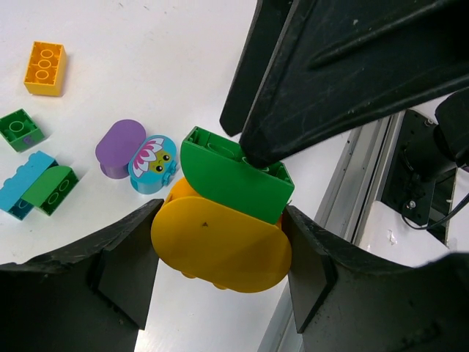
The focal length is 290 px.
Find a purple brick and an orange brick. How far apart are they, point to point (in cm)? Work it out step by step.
Purple brick: at (119, 147), depth ≈ 30.6 cm
Orange brick: at (44, 67), depth ≈ 33.3 cm
Difference in the image plane ≈ 13.8 cm
Depth difference = 33.3 - 30.6 = 2.7 cm
Straight-line distance = √(difference in the image plane² + depth difference²) = √(13.8² + 2.7²) = 14.1 cm
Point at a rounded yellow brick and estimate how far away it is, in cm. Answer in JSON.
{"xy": [209, 231], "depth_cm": 11.8}
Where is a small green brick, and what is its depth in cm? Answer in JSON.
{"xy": [21, 130], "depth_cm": 29.9}
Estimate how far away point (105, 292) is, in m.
0.08
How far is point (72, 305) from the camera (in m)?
0.07
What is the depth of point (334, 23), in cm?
7.7
